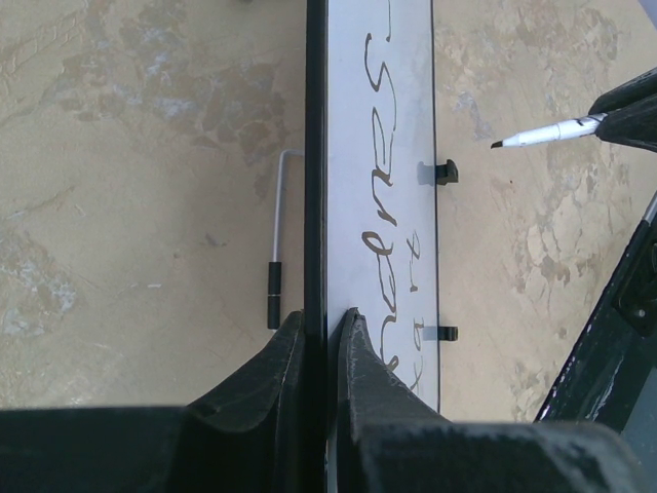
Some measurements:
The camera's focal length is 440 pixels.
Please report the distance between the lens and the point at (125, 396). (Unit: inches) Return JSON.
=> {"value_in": 13}
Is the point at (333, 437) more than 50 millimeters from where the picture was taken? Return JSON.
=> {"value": true}
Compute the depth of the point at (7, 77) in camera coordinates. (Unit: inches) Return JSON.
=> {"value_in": 12}
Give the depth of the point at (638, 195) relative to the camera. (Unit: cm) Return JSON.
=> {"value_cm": 55}
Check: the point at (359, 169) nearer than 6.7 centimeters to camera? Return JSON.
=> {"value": false}
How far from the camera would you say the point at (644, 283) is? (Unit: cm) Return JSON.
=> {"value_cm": 52}
